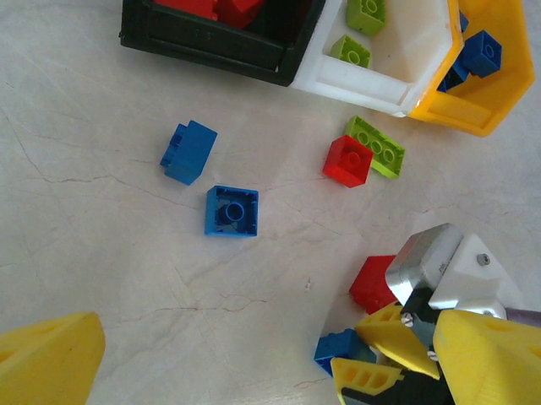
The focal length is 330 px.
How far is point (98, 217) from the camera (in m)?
0.204
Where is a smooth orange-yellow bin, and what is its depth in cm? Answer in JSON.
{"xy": [474, 107], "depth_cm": 32.3}
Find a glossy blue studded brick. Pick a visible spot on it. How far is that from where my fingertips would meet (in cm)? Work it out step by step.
Where the fingertips would meet: at (268, 328), depth ≈ 9.3 cm
Glossy blue studded brick: at (482, 52), depth ≈ 31.9 cm
Ahead = object depth - fingertip depth = 31.9 - 9.3 = 22.6 cm
Right of the fingertips ≈ 21.0 cm
Down from the fingertips ≈ -18.2 cm
Straight-line distance = √(ahead² + right² + down²) = √(22.6² + 21.0² + (-18.2)²) = 35.8 cm
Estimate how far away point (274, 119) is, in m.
0.272
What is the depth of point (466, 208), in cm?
36.2
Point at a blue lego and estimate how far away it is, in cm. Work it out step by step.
Location: (184, 158)
Edges: (175, 179), (201, 125)
Size in pixels = √((201 - 175)² + (179 - 125)²) = 60 px
Real size ≈ 4.0 cm
Depth = focal length × real size / size in pixels = 330 × 4.0 / 60 = 22.0 cm
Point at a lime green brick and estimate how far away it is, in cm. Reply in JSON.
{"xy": [387, 151], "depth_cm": 30.9}
